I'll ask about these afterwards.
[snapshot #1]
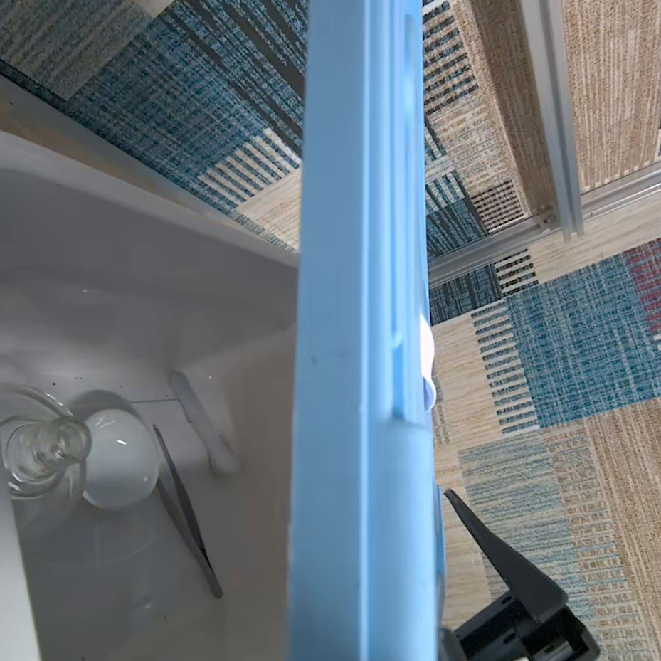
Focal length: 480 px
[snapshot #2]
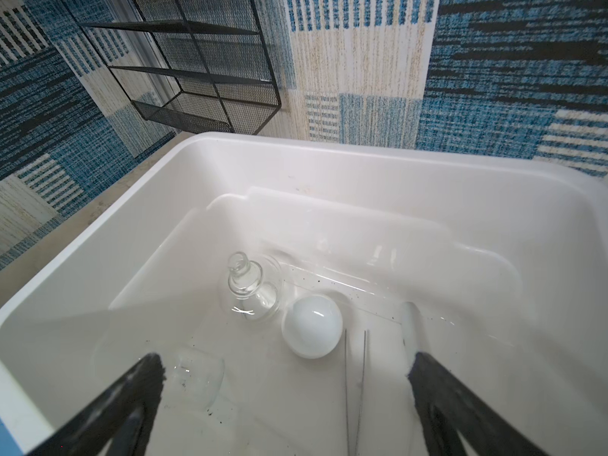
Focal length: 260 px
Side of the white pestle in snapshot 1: left.
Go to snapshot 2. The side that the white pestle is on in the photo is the right.
